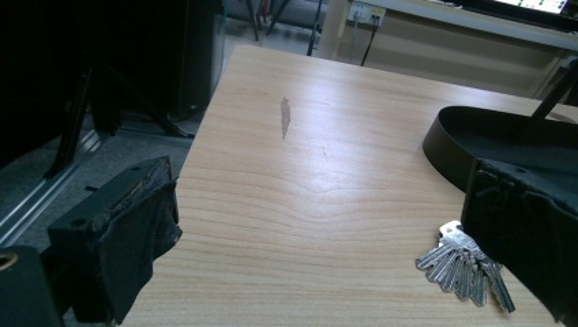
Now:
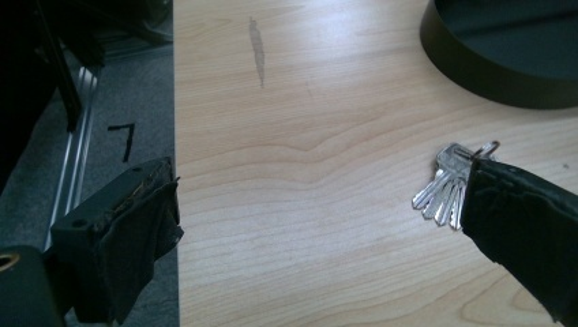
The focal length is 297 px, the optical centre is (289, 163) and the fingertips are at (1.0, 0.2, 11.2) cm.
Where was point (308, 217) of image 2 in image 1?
[306, 245]
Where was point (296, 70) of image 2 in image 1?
[315, 137]
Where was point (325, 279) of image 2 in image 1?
[314, 310]
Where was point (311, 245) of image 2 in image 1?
[305, 271]
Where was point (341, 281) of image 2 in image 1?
[333, 316]
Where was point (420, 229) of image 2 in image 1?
[424, 289]
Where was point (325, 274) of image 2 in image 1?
[315, 304]
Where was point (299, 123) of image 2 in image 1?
[311, 171]
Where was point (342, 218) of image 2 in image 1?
[342, 256]
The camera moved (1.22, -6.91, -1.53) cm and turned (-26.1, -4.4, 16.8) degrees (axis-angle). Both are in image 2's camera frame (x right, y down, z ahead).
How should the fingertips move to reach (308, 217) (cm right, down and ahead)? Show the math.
In image 1: (306, 245)
Lens distortion: small
With the camera's turn undone = (306, 245) rotated by (26.1, 4.4, -16.8) degrees = (332, 97)
Parallax in y = 97 - 217 = -120 px
Pixels from centre = 97 - 163 = -66 px
Depth = (focal length · move down - pixels from centre · move ahead) / parallax = (297 · (-6.91) - (-66) · (-1.53)) / (-120) = (-2052.27 - 100.98) / (-120) = -2153.25 / (-120) = 17.9 cm
Right of the camera = (x - centre x) · depth / focal length = (308 - 289) · 17.9 / 297 = 1.1 cm
Down from the camera = (y - centre y) · depth / focal length = (217 - 163) · 17.9 / 297 = 3.3 cm
Offset = (right, down, depth) - fingertips = (1.1, 3.3, 17.9) - (1.0, 0.2, 11.2) = (0.1, 3.1, 6.7) cm
Between the fingers? no
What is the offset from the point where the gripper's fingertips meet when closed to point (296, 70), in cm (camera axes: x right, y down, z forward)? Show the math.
In image 1: (315, 137)
Lens distortion: small
With the camera's turn undone = (315, 137) rotated by (26.1, 4.4, -16.8) degrees = (312, -27)
Parallax in y = -27 - 70 = -97 px
Pixels from centre = -27 - 163 = -190 px
Depth = (focal length · move down - pixels from centre · move ahead) / parallax = (297 · (-6.91) - (-190) · (-1.53)) / (-97) = (-2052.27 - 290.7) / (-97) = -2342.97 / (-97) = 24.2 cm
Right of the camera = (x - centre x) · depth / focal length = (296 - 289) · 24.2 / 297 = 0.6 cm
Down from the camera = (y - centre y) · depth / focal length = (70 - 163) · 24.2 / 297 = -7.6 cm
Offset = (right, down, depth) - fingertips = (0.6, -7.6, 24.2) - (1.0, 0.2, 11.2) = (-0.4, -7.8, 13.0) cm
Between the fingers? no
